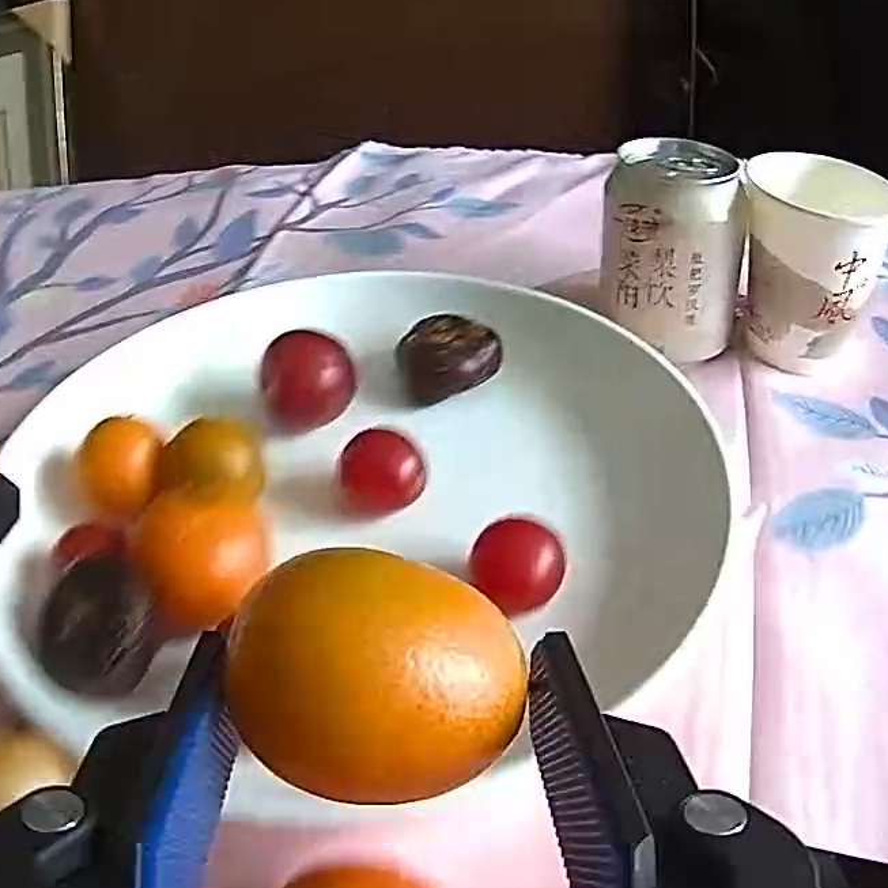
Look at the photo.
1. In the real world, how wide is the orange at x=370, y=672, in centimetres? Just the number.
4.0
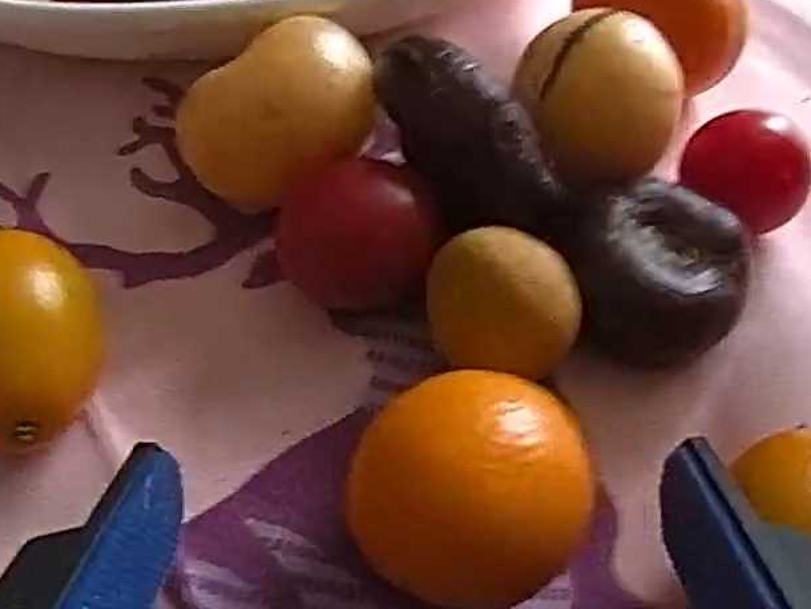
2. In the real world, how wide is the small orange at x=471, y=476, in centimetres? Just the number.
3.4
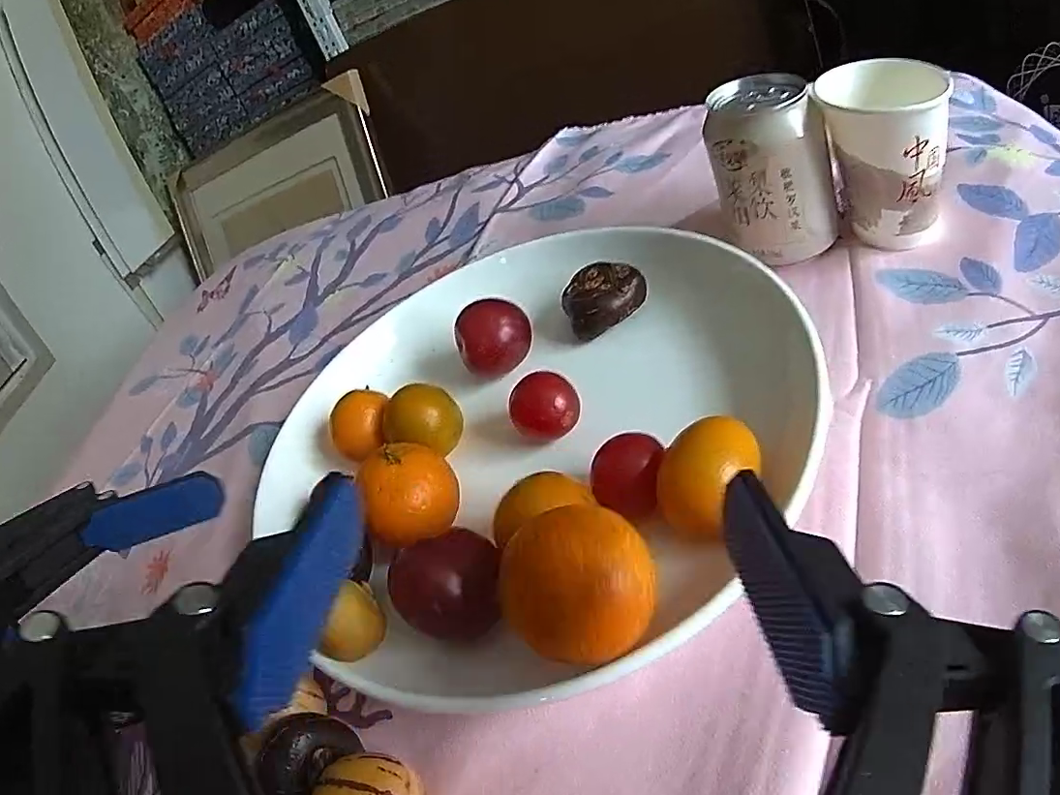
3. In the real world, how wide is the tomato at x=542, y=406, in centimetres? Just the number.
3.0
